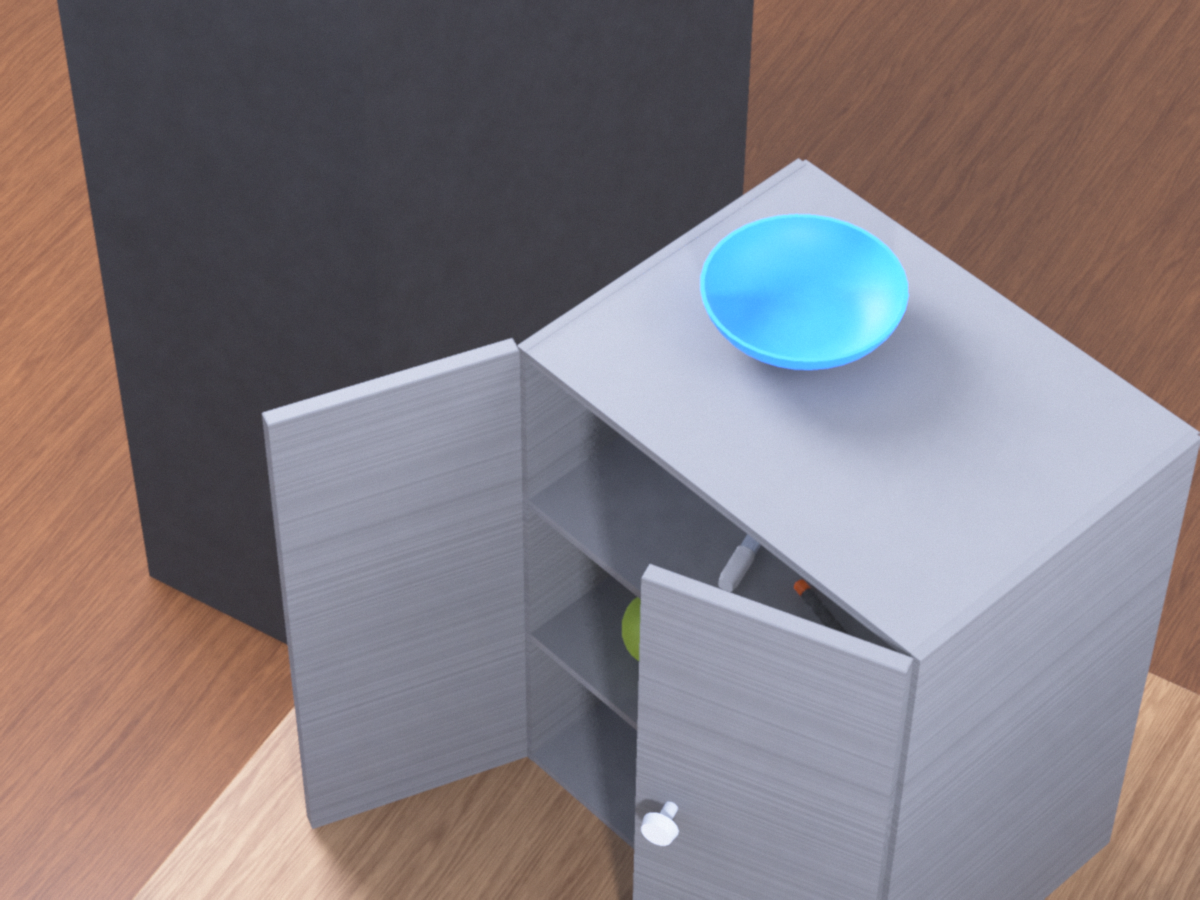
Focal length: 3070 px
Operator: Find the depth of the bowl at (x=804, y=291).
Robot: 2.27 m
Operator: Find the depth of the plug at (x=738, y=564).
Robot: 2.30 m
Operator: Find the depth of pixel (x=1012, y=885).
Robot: 2.44 m
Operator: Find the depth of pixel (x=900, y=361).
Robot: 2.23 m
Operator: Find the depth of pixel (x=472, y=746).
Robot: 2.56 m
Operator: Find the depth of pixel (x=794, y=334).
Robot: 2.24 m
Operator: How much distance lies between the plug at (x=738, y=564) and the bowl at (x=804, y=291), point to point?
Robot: 0.21 m
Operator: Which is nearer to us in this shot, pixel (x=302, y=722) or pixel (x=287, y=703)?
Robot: pixel (x=302, y=722)
